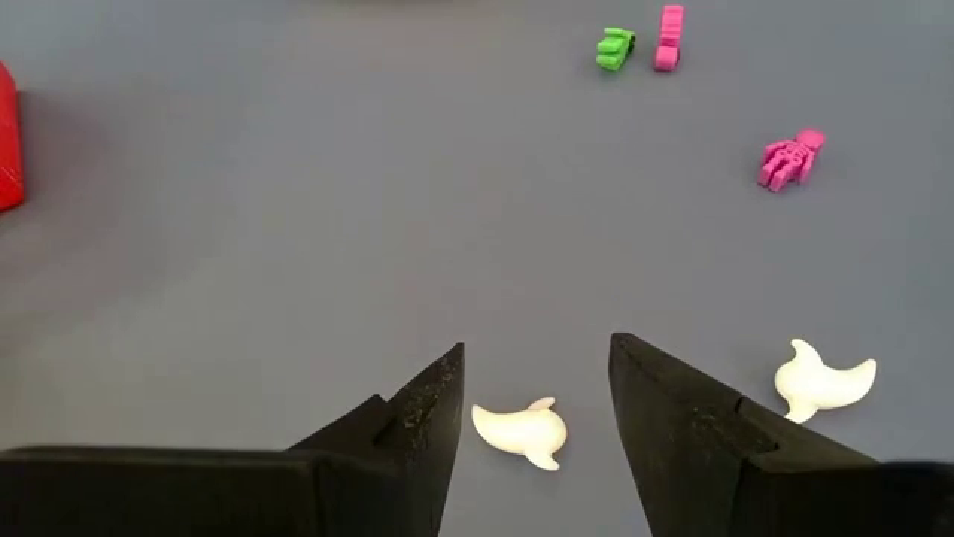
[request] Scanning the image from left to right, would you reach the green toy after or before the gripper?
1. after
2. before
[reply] 1. after
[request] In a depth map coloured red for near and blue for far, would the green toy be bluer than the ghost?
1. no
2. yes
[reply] 2. yes
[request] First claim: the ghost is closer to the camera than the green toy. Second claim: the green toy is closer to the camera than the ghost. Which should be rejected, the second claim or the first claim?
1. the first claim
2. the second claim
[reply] 2. the second claim
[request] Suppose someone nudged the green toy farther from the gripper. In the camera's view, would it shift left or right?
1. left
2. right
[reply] 2. right
